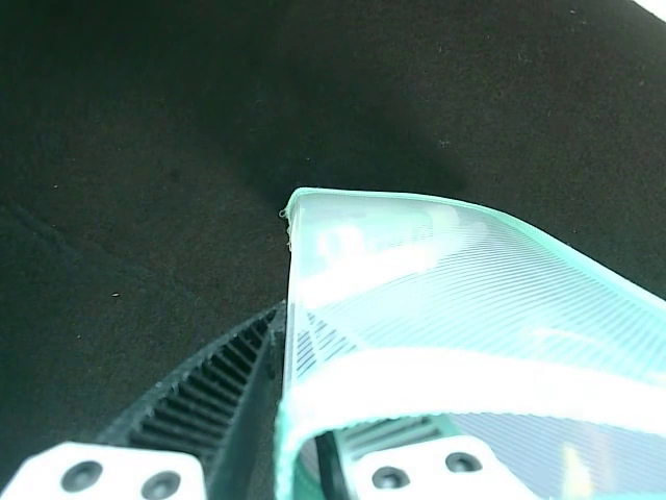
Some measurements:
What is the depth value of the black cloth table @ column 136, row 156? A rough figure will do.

0.19 m

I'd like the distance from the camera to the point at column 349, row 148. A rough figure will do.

0.19 m

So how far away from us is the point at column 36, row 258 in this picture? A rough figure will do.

0.20 m

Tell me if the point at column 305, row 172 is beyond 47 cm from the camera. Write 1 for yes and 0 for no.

0

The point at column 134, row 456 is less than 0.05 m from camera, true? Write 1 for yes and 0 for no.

0

